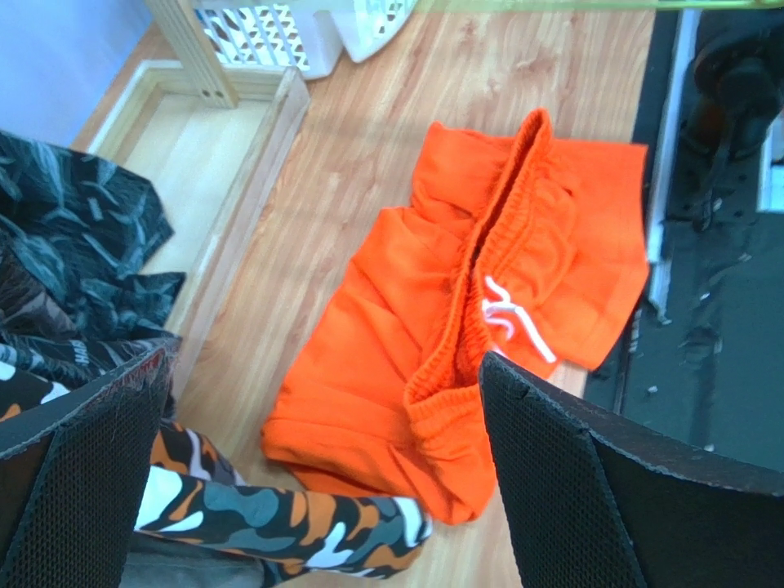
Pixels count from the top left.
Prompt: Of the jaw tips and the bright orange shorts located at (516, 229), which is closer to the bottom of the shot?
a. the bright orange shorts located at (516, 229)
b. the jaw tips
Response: b

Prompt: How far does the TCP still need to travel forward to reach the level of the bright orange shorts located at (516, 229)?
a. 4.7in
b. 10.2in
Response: b

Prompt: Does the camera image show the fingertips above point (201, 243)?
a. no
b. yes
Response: a

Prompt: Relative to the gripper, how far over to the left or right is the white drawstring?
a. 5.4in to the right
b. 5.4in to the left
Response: a

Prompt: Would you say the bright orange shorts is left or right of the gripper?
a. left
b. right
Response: b

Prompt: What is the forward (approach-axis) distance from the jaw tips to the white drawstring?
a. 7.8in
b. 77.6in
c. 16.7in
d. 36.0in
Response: a

